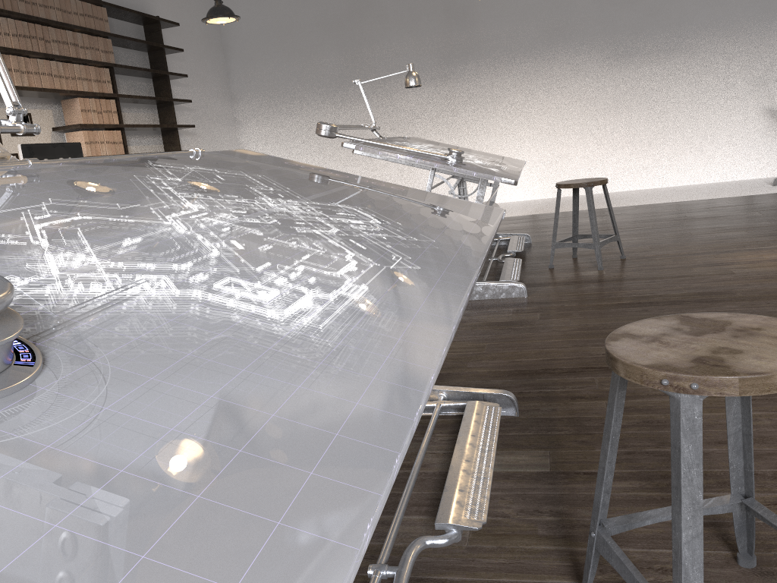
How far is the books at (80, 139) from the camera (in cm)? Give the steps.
Endpoints: (66, 140), (90, 140)
True size ≈ 20.9 cm
Size in the image = 90 − 66 = 24 px
Focal length ≈ 670 px
Distance = focal length × true size / size in the image = 670 × 20.9 / 24 = 583.5 cm
